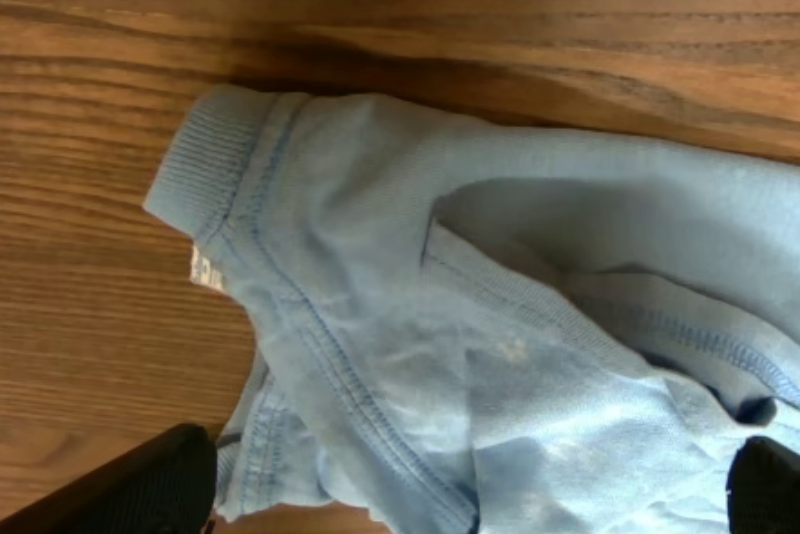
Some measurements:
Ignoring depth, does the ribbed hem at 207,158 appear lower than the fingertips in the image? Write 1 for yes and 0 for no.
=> 0
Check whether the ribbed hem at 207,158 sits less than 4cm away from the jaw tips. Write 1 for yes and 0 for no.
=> 0
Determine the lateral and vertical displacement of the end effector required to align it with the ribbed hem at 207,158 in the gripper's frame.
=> left 6.6cm and up 2.9cm
